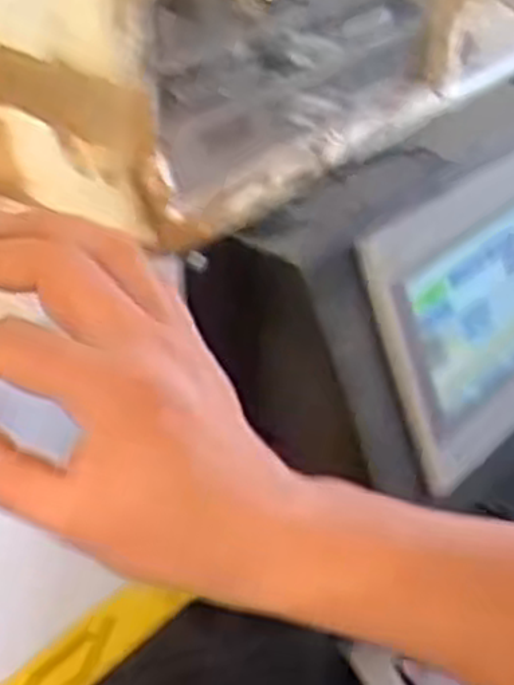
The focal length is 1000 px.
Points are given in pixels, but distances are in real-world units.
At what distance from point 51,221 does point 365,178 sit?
0.757 feet

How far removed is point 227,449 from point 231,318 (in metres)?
0.180

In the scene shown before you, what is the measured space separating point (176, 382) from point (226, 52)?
0.641ft

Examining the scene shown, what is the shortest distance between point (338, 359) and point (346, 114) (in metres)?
0.135

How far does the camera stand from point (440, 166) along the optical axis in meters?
0.568

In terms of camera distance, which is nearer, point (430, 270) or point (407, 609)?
point (407, 609)

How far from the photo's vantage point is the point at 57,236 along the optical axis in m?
0.370

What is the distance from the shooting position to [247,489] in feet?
1.164

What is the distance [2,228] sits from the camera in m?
0.379

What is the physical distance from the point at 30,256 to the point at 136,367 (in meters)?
0.059

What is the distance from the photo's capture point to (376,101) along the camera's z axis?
0.568 meters

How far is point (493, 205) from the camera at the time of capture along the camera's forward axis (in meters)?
0.592

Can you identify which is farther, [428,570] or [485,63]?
[485,63]

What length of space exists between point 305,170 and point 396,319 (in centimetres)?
9.1

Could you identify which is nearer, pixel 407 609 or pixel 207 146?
pixel 407 609

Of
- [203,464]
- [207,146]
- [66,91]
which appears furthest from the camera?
[207,146]

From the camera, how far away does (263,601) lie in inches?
14.20

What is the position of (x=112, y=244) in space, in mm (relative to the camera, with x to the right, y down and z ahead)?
(-52, -35, 367)

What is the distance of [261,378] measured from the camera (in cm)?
53.7

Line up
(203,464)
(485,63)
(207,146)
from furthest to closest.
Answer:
(485,63) > (207,146) > (203,464)

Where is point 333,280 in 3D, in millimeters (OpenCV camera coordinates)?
(39, -31, 502)

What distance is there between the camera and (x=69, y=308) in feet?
1.160

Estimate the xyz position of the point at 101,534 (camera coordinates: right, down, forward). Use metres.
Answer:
(-0.053, 0.066, 0.344)
